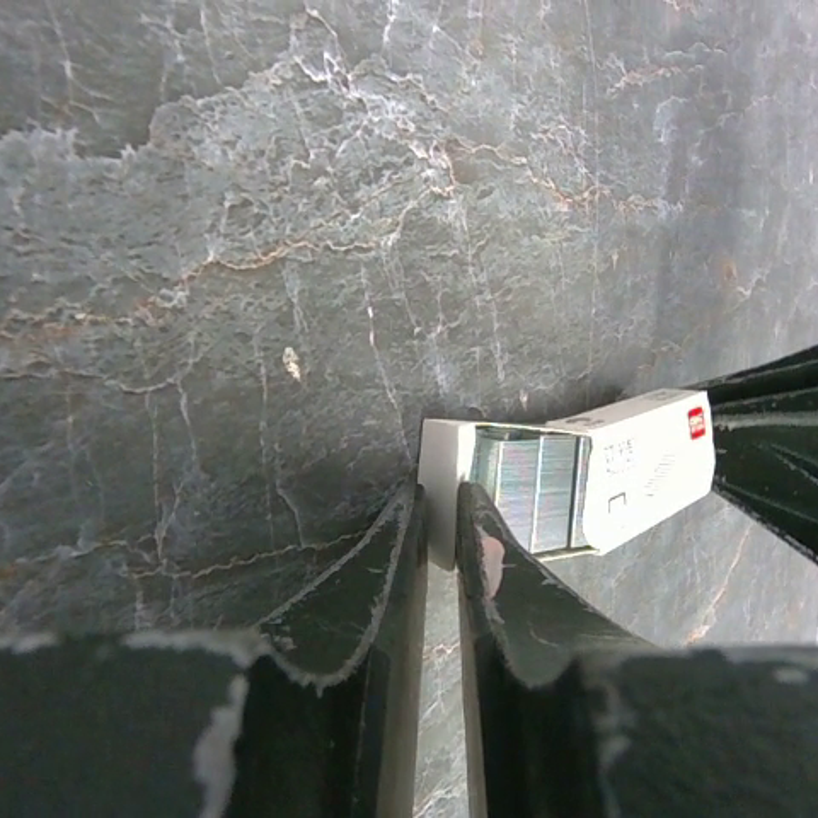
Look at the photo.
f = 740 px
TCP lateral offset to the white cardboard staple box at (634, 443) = 4.8 centimeters right
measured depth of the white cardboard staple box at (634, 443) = 18.1 centimeters
